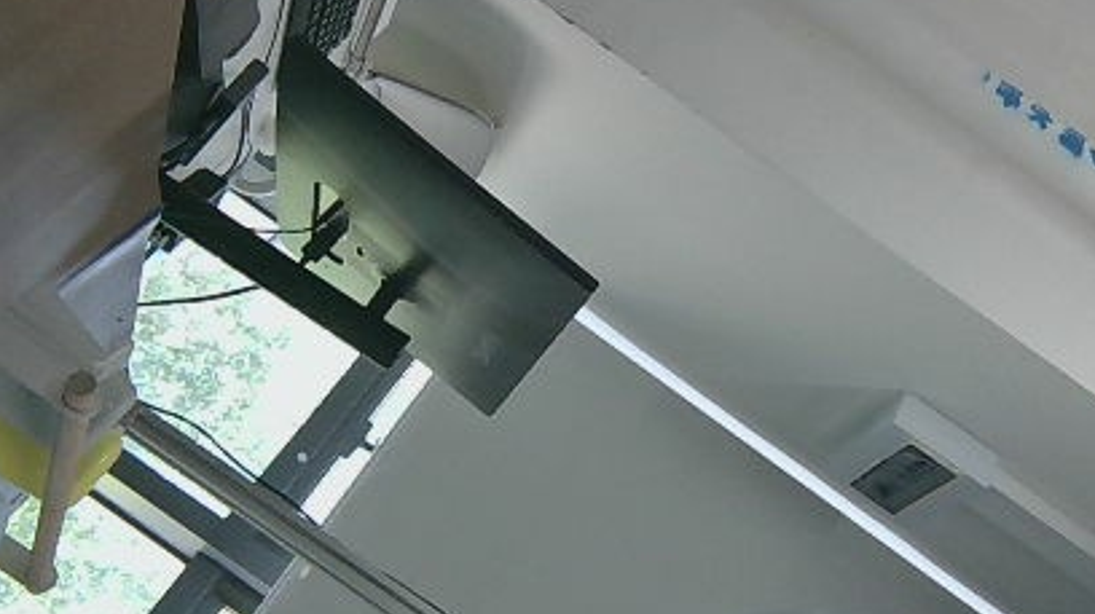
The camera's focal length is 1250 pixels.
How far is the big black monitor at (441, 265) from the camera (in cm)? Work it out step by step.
Real span ≈ 31.3 cm
Opposite edges: (277, 130), (544, 350)
Apparent span = √((544 − 277)² + (350 − 130)²) = 346 px
Depth = focal length × real span / apparent span = 1250 × 31.3 / 346 = 113.1 cm
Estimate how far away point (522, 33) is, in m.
2.436
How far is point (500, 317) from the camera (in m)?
1.141
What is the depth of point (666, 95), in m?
2.368
